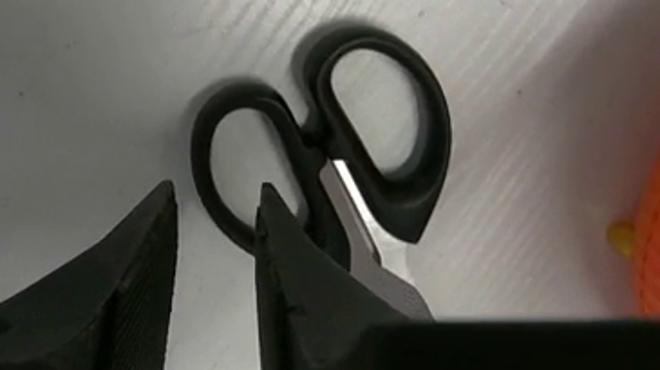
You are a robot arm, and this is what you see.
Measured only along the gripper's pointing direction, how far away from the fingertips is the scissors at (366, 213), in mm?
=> 17
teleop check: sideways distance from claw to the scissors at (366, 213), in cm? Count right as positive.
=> 3.8
